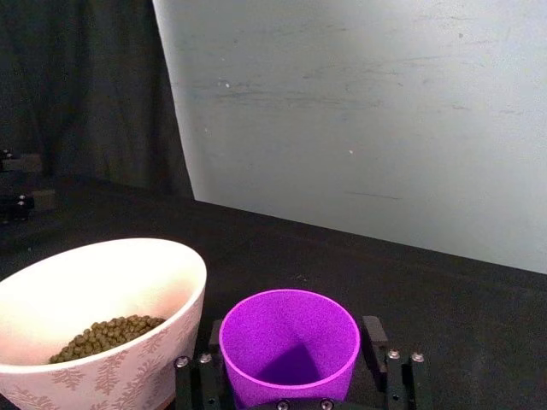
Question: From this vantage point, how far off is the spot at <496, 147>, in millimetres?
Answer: Roughly 568 millimetres.

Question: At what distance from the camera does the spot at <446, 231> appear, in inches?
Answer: Somewhere near 25.9 inches.

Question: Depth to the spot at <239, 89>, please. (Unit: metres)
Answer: About 0.806 metres from the camera.

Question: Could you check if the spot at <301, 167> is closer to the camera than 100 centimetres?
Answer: Yes

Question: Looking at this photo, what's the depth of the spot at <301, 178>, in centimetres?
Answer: Roughly 79.3 centimetres from the viewpoint.

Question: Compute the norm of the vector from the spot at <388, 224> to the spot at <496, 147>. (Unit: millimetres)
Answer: Roughly 243 millimetres.

